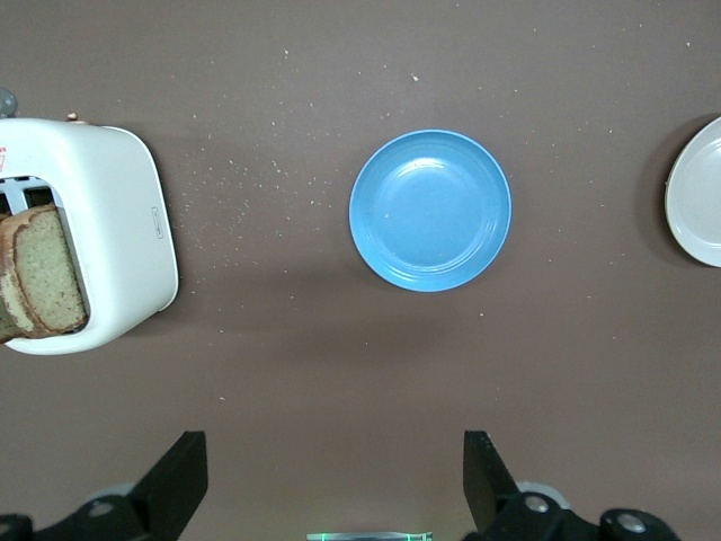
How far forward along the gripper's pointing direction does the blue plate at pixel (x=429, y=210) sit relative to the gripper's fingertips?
About 15.6 in.

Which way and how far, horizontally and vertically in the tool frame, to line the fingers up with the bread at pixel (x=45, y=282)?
10.3 in to the left, then 1.5 in up.

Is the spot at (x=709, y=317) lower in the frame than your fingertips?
No.

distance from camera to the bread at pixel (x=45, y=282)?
About 14.5 in.

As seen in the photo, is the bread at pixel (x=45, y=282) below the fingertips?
No.

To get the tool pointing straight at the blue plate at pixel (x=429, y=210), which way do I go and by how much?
3.6 in to the right, then 4.3 in up.

